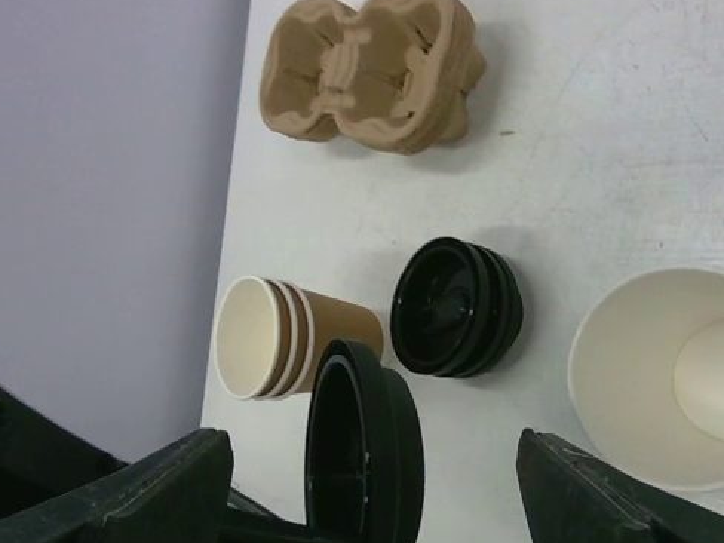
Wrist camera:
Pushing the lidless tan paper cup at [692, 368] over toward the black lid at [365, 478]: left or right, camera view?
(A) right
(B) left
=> (B) left
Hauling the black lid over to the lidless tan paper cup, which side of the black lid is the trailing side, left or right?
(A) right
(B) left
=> (B) left
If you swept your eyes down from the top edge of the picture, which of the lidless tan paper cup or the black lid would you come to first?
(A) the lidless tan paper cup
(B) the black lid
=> (A) the lidless tan paper cup
